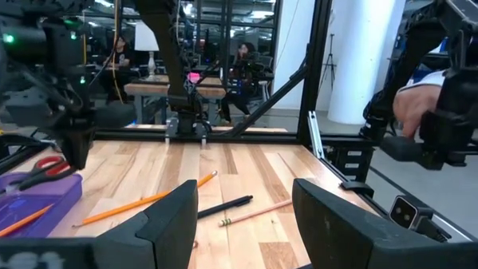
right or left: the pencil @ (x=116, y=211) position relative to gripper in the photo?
left
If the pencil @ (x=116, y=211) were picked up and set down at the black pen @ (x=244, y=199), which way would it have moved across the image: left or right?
right
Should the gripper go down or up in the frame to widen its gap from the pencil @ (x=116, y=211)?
up
